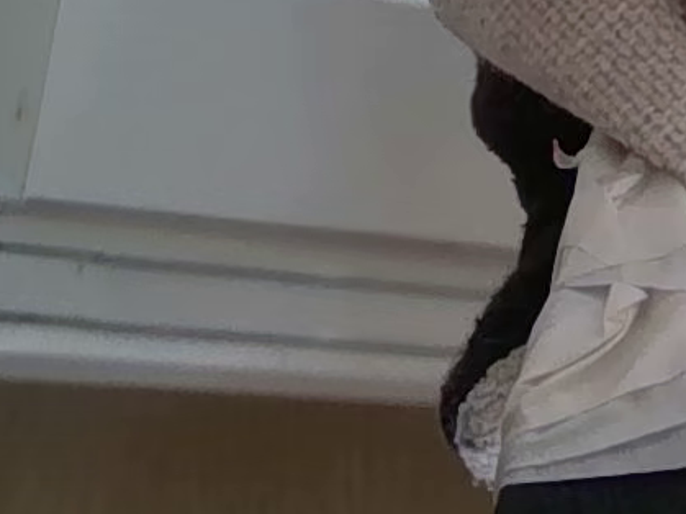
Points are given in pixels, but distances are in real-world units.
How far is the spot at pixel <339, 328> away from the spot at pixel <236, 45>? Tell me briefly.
Looks like 19.6 centimeters.
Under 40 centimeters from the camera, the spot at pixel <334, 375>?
nope
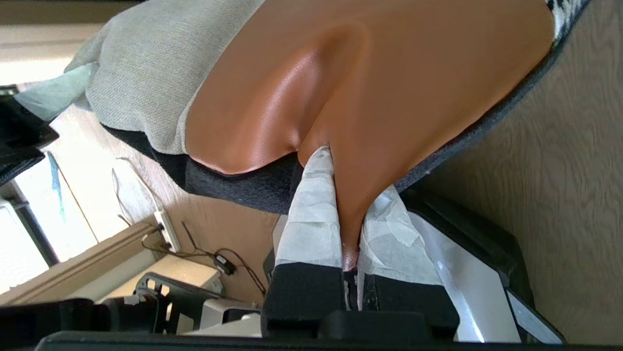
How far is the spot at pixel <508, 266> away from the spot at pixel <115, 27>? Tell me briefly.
Looks like 51.3 centimeters.
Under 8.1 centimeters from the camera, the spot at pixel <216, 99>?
nope
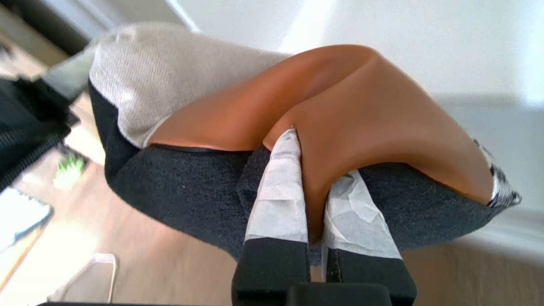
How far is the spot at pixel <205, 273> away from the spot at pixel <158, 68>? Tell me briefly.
Looks like 115.1 centimeters.
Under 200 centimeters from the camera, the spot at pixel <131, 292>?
yep
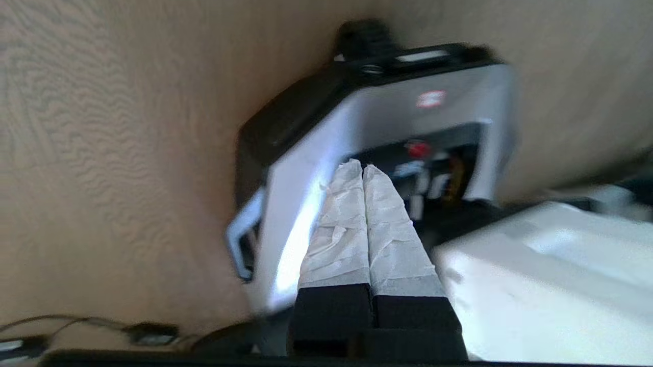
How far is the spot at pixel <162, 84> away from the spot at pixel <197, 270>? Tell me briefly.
Looks like 46.0 centimeters.
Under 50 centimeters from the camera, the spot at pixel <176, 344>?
nope
